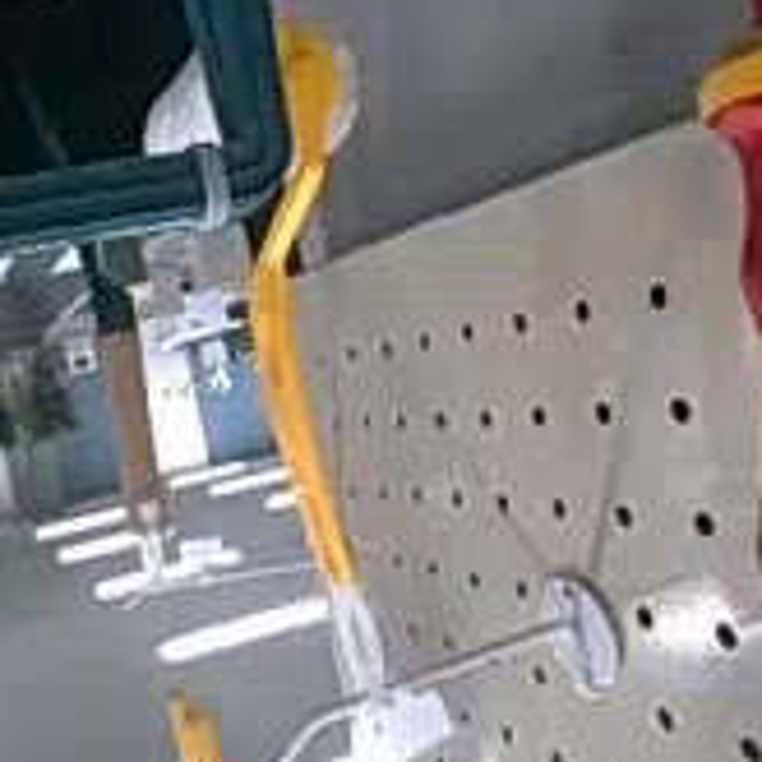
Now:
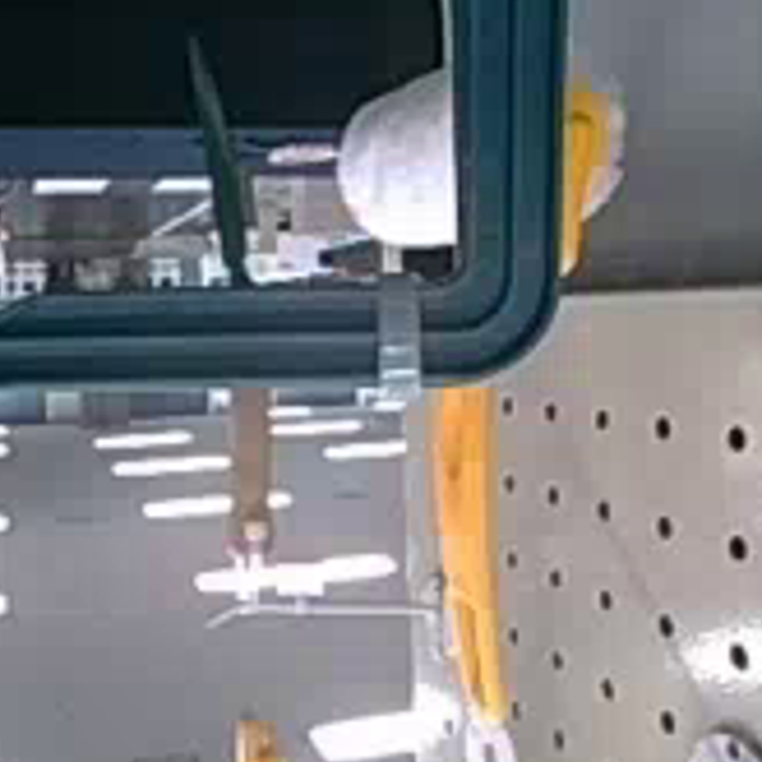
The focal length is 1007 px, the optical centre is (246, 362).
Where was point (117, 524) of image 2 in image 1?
[68, 611]
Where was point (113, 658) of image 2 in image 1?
[84, 745]
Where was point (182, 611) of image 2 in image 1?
[144, 685]
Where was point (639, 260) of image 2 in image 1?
[441, 206]
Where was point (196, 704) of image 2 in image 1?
out of view
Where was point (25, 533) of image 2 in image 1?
out of view
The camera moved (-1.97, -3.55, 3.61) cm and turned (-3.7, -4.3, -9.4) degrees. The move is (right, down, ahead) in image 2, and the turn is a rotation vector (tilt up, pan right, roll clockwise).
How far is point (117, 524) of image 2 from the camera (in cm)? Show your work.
Same point in image 1: (68, 611)
Lens distortion: small
With the camera's turn undone = (68, 611) rotated by (3.7, 4.3, 9.4) degrees = (115, 515)
Shift in y = 515 − 524 = -9 px, too small to triangulate
Depth by eye ≈ 421.4 cm
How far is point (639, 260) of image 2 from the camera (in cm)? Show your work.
Same point in image 1: (441, 206)
Lens distortion: small
With the camera's turn undone = (441, 206) rotated by (3.7, 4.3, 9.4) degrees = (552, 177)
Shift in x = 552 − 639 = -87 px
Pixels from centre = 552 − 246 = 306 px
Depth = (focal length × move right − pixels from centre × move ahead) ÷ shift = (1007 × (-1.97) − 306 × 3.61) ÷ (-87) = (-1983.79 − 1104.66) ÷ (-87) = -3088.45 ÷ (-87) = 35.5 cm
